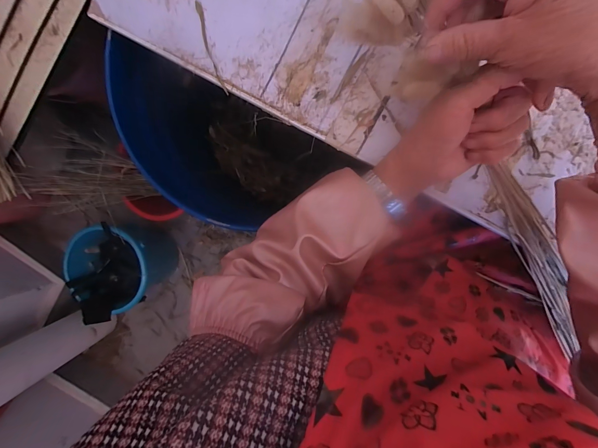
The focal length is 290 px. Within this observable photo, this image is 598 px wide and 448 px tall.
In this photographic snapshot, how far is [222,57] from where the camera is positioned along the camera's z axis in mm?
329

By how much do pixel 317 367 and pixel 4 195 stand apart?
547mm

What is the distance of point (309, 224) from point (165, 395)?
169 mm

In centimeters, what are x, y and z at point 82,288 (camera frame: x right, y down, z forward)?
(-55.5, 16.6, 75.2)

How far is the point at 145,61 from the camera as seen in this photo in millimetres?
440

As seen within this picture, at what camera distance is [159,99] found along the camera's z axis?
474 mm

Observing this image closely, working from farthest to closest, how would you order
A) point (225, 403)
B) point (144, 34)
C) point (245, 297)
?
1. point (144, 34)
2. point (245, 297)
3. point (225, 403)

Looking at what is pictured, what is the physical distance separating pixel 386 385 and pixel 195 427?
0.104 m

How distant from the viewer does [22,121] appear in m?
0.437

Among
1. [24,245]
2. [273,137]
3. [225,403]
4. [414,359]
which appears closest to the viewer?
[225,403]

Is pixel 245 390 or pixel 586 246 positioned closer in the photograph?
pixel 245 390

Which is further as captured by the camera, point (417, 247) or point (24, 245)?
point (24, 245)

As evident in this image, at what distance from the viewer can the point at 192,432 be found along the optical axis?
13.0cm

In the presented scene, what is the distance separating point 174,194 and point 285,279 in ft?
1.118

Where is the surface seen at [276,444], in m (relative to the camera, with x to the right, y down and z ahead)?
(-0.011, 0.111, 0.148)

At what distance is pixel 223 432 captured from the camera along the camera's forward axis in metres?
0.136

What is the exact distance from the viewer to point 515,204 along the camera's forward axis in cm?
28.2

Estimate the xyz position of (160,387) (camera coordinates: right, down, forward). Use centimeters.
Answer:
(-8.2, 9.7, 17.4)

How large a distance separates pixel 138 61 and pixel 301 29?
0.262m

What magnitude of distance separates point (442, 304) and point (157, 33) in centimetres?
43.0

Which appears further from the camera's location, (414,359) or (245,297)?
(245,297)

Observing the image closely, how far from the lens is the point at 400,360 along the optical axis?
0.180 metres

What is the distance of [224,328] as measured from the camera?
0.800 feet
